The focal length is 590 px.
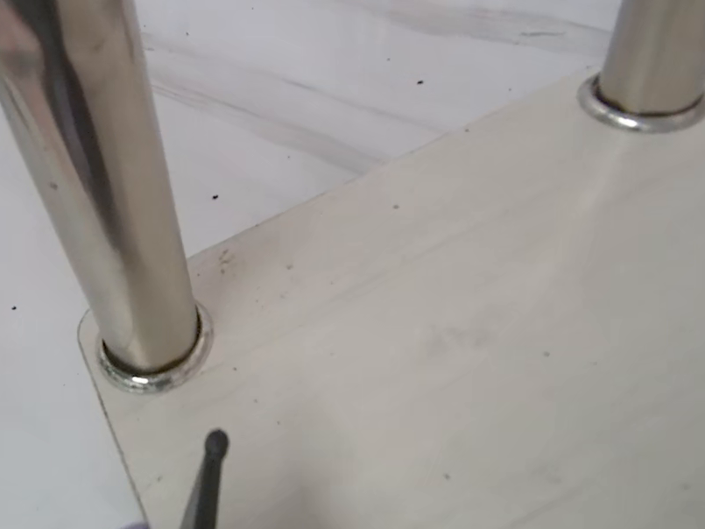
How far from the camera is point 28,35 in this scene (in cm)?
8.0

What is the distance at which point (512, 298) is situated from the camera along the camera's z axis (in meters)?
0.160

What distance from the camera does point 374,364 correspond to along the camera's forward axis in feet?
0.475

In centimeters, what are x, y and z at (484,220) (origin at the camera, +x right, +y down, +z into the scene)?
(3.2, -1.1, 17.8)

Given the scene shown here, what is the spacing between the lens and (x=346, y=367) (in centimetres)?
14.4

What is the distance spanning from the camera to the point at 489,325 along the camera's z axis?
0.154 meters

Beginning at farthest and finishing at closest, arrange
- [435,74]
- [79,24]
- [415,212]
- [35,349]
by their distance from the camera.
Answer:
1. [435,74]
2. [35,349]
3. [415,212]
4. [79,24]

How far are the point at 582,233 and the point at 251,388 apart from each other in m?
0.093

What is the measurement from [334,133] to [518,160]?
0.137 meters

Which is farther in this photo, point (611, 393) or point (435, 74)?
point (435, 74)

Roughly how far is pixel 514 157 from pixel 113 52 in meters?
0.133

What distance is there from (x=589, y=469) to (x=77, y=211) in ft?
0.362

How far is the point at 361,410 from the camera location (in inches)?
5.38

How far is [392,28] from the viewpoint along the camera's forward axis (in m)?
0.379

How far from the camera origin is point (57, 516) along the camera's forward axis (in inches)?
6.91

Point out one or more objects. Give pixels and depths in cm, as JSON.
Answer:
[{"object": "chrome leg", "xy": [77, 86], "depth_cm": 8.8}]

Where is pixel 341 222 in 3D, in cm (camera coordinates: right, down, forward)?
(-0.5, -1.1, 17.7)

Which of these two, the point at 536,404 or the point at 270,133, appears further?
the point at 270,133
